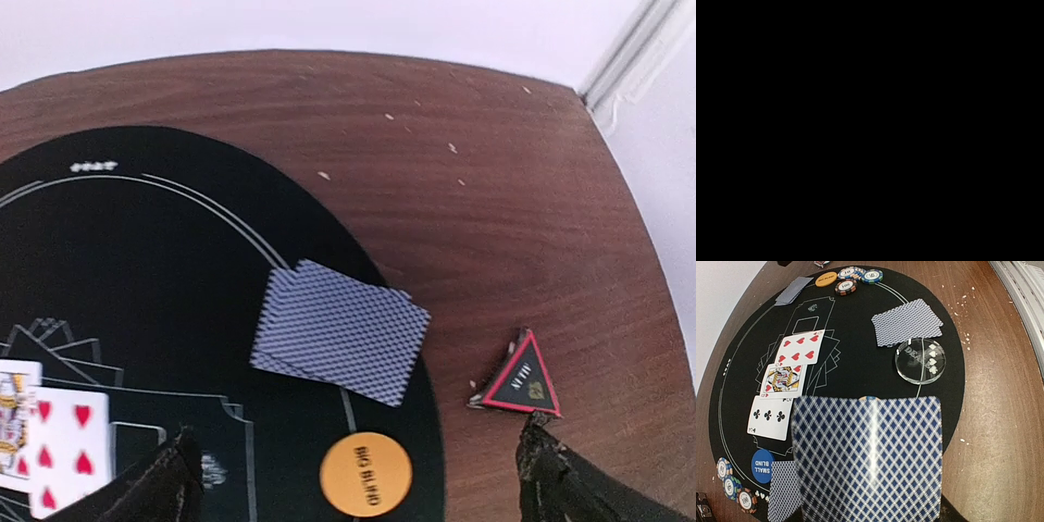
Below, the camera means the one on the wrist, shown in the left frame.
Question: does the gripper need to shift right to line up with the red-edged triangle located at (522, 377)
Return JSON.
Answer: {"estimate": true}

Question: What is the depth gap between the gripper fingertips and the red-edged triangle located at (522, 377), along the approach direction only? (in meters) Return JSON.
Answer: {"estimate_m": 0.096}

